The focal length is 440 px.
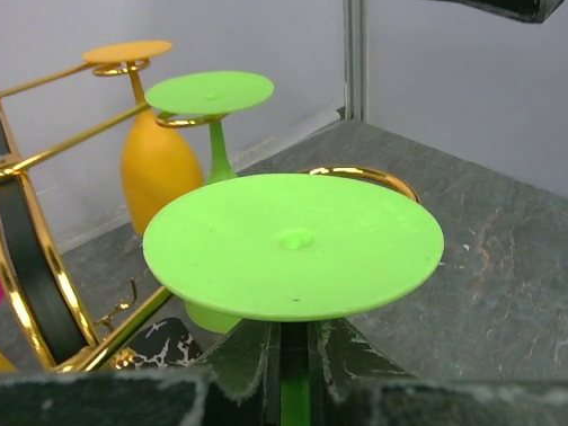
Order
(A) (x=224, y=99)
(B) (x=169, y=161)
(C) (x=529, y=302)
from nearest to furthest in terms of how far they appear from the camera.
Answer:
(A) (x=224, y=99) < (B) (x=169, y=161) < (C) (x=529, y=302)

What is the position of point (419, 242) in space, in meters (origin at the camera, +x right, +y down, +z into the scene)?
(0.032, 0.007, 0.103)

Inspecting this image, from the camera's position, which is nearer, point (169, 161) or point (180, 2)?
point (169, 161)

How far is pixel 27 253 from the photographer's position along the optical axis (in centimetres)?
15.8

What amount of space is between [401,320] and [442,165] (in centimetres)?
33.9

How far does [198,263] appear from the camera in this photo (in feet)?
0.333

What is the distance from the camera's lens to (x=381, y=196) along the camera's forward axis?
0.127m

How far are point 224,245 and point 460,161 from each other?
0.674m

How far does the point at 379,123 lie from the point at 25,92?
620mm

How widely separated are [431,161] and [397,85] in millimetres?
187

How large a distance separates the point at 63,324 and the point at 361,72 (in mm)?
814

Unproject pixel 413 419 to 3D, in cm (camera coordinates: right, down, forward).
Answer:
(1.0, 1.6, 3.3)

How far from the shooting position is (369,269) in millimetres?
96

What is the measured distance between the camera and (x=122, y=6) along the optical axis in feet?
1.836

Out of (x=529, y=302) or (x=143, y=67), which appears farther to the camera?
(x=529, y=302)

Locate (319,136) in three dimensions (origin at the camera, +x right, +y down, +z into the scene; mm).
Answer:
(67, -142, 832)

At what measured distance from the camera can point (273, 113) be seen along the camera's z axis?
2.594 feet

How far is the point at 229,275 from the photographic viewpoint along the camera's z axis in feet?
0.316

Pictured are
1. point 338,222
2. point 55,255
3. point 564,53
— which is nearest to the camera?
point 338,222

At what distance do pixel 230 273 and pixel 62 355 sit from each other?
77 mm

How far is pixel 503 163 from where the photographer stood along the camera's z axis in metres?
0.715

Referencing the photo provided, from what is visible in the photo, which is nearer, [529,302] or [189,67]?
[529,302]

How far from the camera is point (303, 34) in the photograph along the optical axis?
0.767 meters
